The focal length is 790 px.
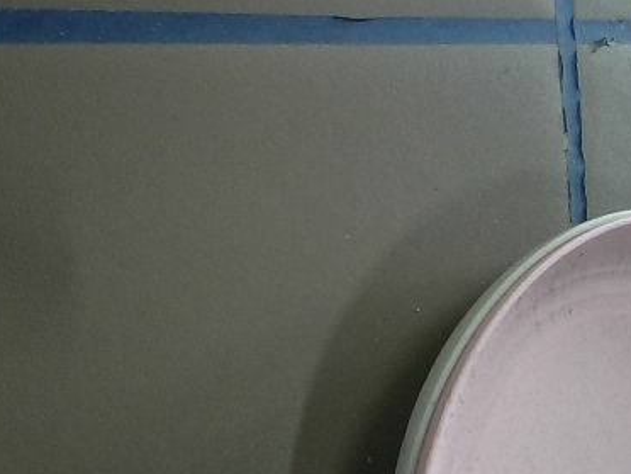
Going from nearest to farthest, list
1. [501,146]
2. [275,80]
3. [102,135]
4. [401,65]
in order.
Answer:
[102,135] < [275,80] < [401,65] < [501,146]

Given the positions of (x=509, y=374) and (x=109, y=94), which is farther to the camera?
(x=509, y=374)

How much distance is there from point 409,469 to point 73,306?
4.48 inches

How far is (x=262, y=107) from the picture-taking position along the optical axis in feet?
0.831

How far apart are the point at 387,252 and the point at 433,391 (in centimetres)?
5.1

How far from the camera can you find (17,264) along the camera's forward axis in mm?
224

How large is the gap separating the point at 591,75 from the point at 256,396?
0.184m

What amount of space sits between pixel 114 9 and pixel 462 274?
0.495ft

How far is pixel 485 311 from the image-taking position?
10.16 inches

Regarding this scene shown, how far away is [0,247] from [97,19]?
71mm

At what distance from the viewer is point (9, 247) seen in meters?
0.222

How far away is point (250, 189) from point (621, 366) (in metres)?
0.167

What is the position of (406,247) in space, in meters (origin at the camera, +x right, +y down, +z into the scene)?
(0.032, 0.004, 0.279)

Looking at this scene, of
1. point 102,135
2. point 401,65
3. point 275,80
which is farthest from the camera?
point 401,65

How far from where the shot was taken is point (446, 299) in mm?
287

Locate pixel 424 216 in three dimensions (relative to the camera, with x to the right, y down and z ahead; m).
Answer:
(0.039, -0.007, 0.282)

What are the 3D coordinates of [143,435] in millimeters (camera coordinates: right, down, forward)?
(-52, 59, 242)

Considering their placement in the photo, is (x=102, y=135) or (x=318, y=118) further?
(x=318, y=118)

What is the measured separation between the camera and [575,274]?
0.961 ft

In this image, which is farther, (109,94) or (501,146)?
(501,146)

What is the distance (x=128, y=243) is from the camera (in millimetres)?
237

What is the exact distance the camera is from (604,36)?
317mm

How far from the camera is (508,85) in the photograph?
296mm
